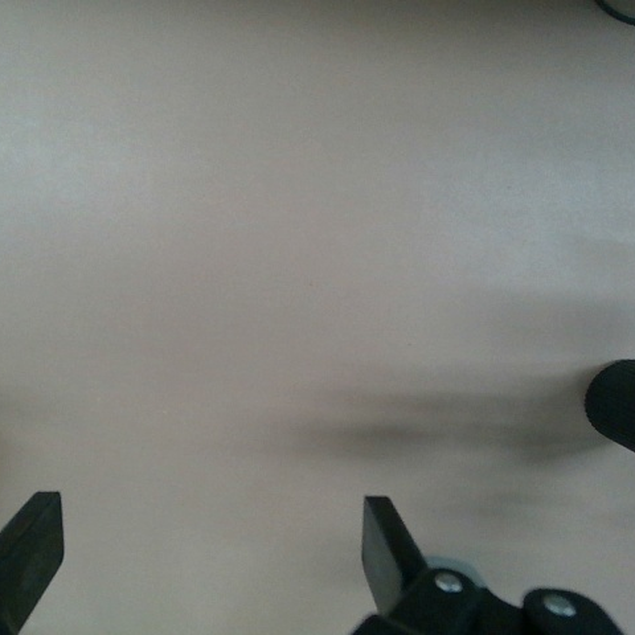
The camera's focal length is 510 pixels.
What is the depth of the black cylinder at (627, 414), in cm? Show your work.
Real size ≈ 9.8 cm
Opposite edges: (627, 360), (627, 447)
Size in the image = 447 − 360 = 87 px
Distance from the camera = focal length × real size ÷ size in the image = 510 × 9.8 ÷ 87 = 57.4 cm
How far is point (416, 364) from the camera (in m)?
0.582
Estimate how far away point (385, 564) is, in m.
0.125
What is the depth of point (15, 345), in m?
0.577
